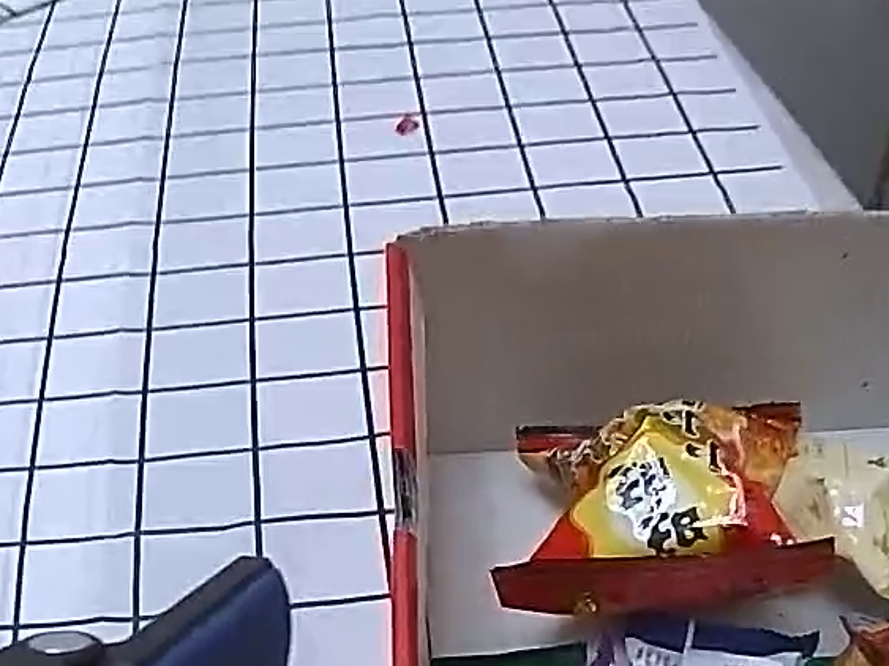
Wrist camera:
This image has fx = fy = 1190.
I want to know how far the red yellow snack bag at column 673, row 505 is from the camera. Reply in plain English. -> It's about 37.7 centimetres away.
